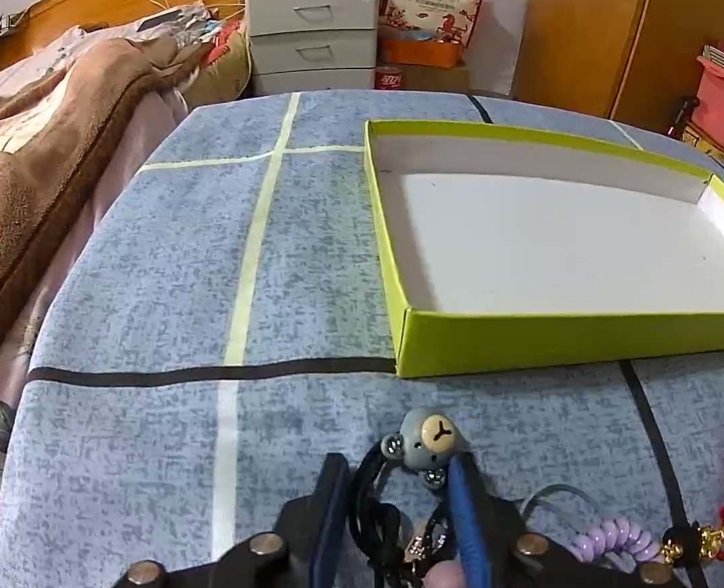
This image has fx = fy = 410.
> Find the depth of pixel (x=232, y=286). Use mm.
around 172 mm
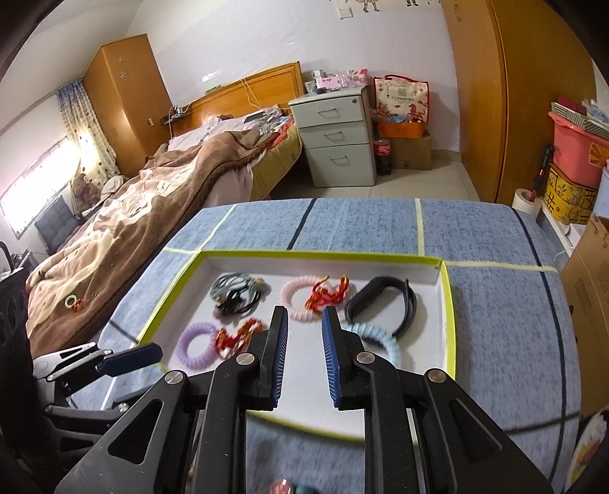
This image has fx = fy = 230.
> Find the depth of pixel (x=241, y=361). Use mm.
around 76 mm
